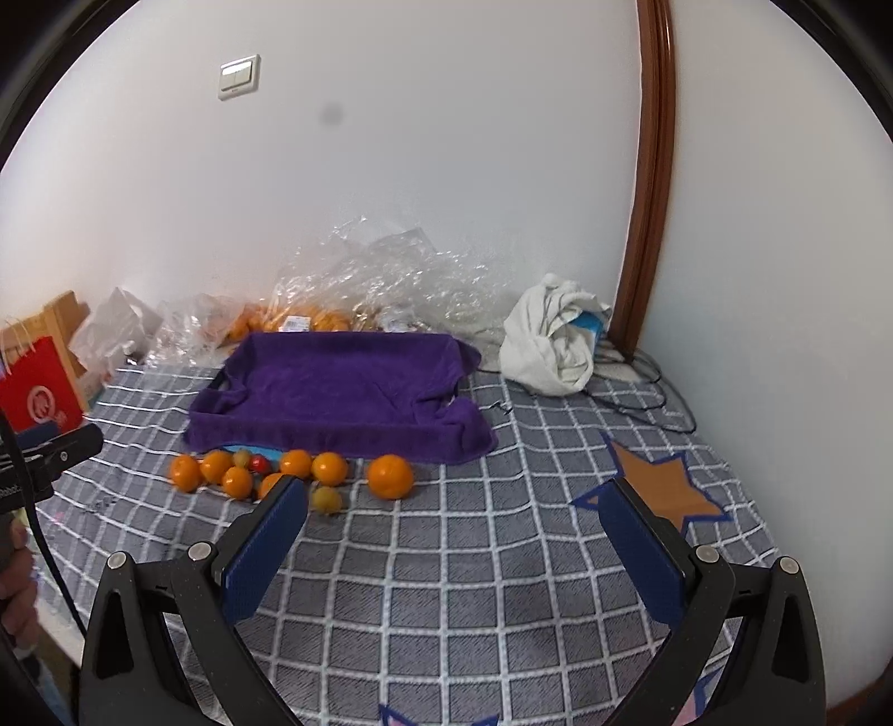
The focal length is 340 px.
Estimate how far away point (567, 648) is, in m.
0.185
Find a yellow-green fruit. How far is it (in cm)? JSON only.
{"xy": [323, 500], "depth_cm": 27.7}
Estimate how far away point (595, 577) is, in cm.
23.2
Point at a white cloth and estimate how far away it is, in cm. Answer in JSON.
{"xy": [547, 354], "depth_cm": 43.0}
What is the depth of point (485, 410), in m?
0.423
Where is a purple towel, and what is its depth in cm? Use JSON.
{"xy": [351, 394], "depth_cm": 42.8}
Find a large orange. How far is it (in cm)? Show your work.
Pixel: (389, 474)
Edge pixels: (366, 477), (413, 477)
Apparent size = 413 - 366 = 47 px
Real size ≈ 4.3 cm
Distance = focal length × real size / apparent size = 340 × 4.3 / 47 = 31.1 cm
